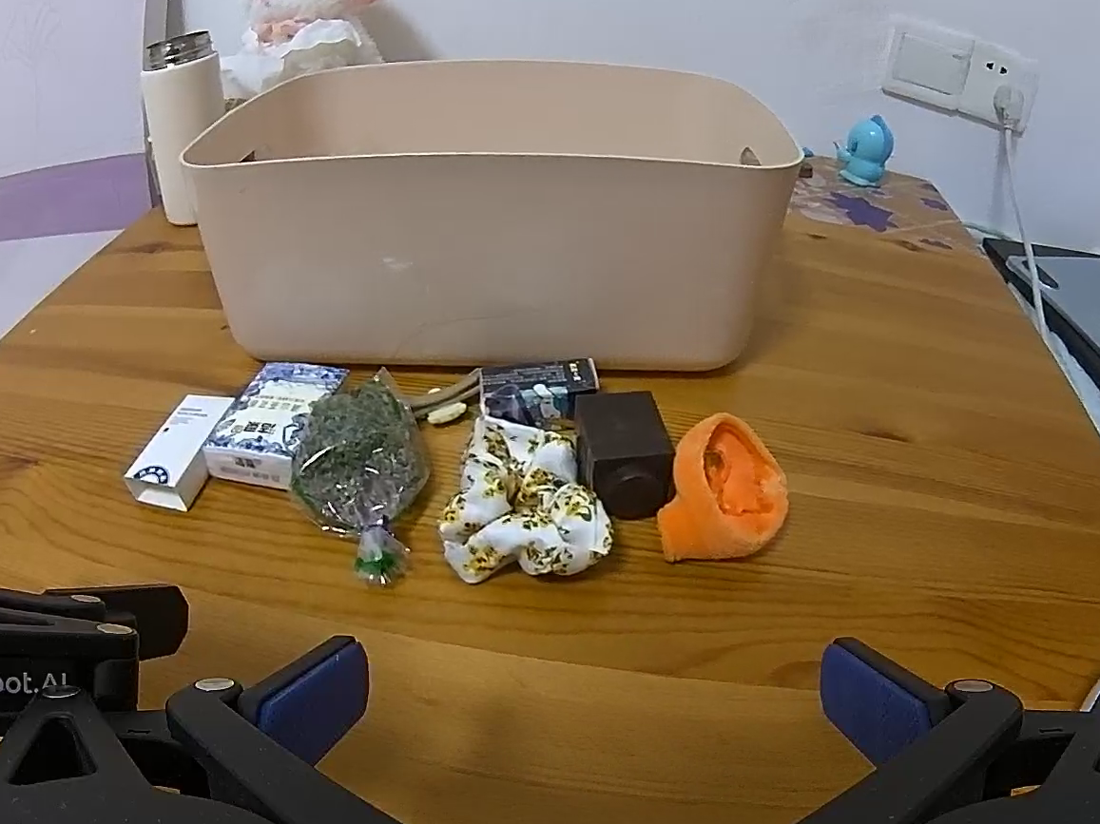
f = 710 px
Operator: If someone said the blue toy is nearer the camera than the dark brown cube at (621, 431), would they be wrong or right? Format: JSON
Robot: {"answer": "wrong"}
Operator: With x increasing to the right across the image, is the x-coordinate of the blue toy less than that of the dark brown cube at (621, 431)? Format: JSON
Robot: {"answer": "no"}
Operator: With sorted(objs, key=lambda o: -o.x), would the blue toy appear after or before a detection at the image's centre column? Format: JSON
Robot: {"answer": "before"}
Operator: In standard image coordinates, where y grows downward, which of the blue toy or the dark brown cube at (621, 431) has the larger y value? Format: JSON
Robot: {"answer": "the dark brown cube"}
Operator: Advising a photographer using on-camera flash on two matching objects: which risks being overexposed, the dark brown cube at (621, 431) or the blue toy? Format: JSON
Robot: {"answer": "the dark brown cube"}
